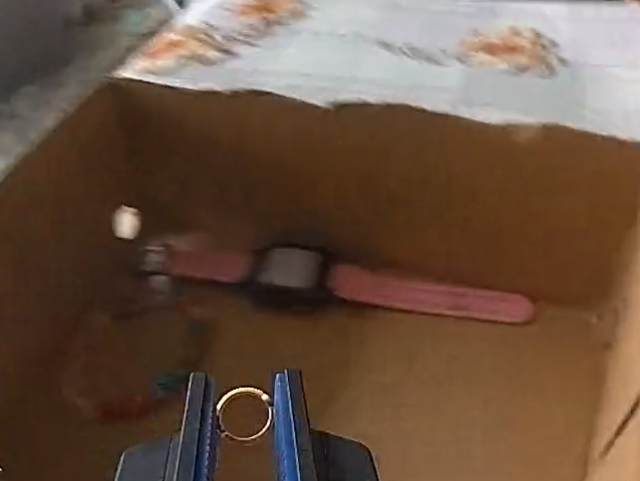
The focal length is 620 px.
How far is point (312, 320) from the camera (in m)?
0.332
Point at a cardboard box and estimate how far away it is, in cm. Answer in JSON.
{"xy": [541, 433], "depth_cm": 26.2}
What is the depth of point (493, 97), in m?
0.470
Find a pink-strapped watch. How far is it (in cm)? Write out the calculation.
Position in the image: (285, 274)
Edges: (159, 268), (502, 291)
Size in pixels = √((502 − 159)² + (291 − 268)²) = 344 px
True size ≈ 20.1 cm
Depth = focal length × true size / size in pixels = 620 × 20.1 / 344 = 36.2 cm
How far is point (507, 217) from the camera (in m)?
0.288
